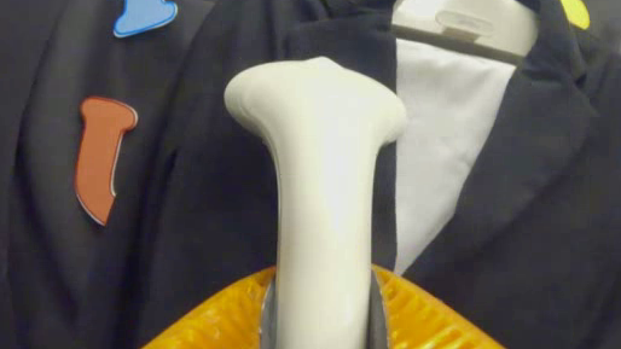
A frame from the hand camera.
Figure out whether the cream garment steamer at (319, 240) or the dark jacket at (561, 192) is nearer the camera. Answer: The cream garment steamer is closer to the camera.
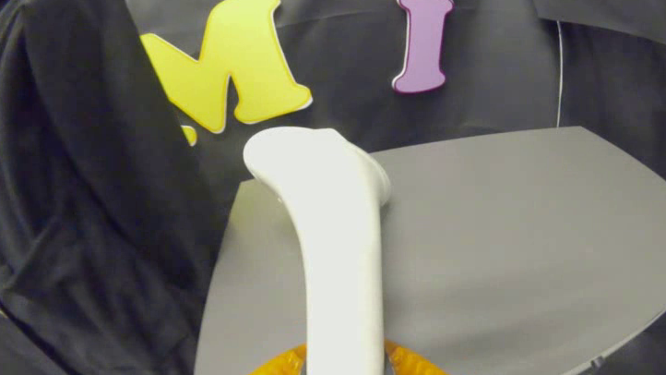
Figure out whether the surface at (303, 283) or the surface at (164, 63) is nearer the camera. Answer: The surface at (303, 283) is closer to the camera.
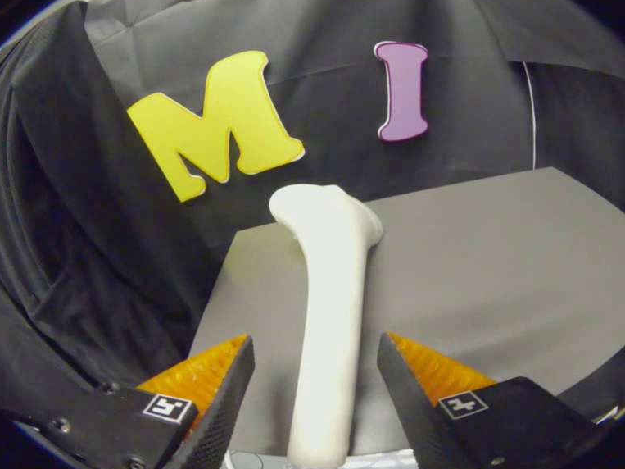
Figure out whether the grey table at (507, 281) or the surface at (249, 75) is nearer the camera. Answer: The grey table at (507, 281) is closer to the camera.
